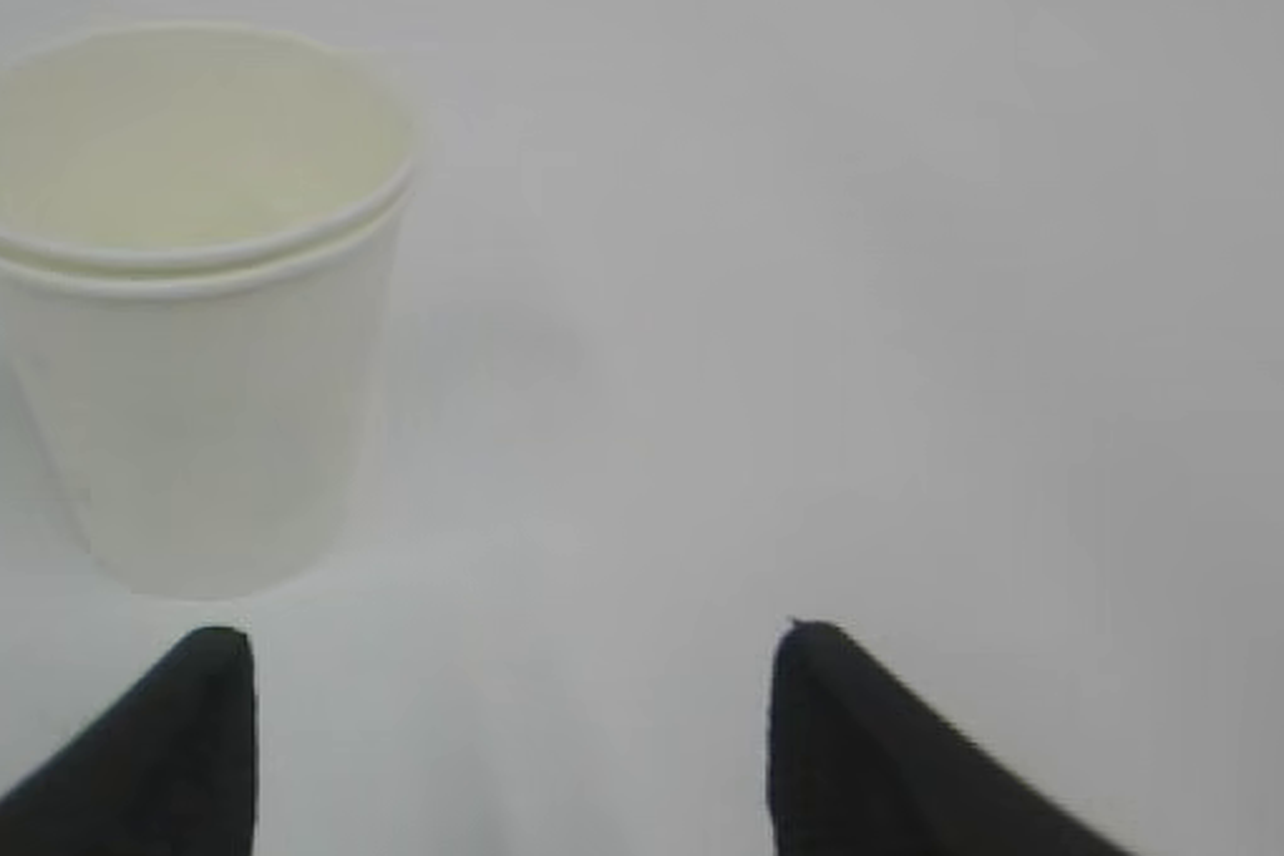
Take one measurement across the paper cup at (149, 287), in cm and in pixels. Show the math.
True span ≈ 9.7 cm
Opposite edges: (101, 558), (197, 25)
Span in pixels = √((197 - 101)² + (558 - 25)²) = 542 px
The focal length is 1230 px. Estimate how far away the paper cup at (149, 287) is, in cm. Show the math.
Depth = focal length × true span / span in pixels = 1230 × 9.7 / 542 = 22.0 cm
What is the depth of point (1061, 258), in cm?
33.4
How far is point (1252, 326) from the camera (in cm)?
31.8
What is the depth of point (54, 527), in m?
0.240
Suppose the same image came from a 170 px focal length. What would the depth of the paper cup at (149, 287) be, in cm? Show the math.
Depth = focal length × true span / span in pixels = 170 × 9.7 / 542 = 3.0 cm
